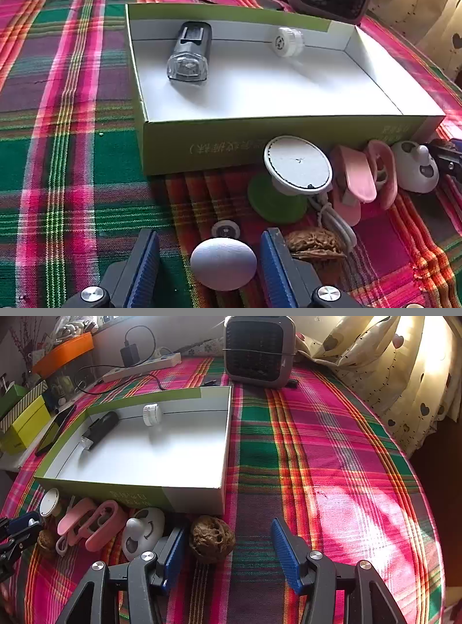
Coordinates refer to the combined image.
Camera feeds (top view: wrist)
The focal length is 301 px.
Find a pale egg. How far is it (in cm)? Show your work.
Pixel: (223, 262)
Opposite edges: (189, 264), (257, 264)
Size in the image = 257 - 189 = 68 px
True size ~ 2.6 cm
Distance = focal length * true size / size in the image = 301 * 2.6 / 68 = 11.5 cm
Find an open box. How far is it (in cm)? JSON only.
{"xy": [161, 148], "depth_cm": 13.4}
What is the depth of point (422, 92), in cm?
21.1
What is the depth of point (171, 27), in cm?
23.3
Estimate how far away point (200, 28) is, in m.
0.219
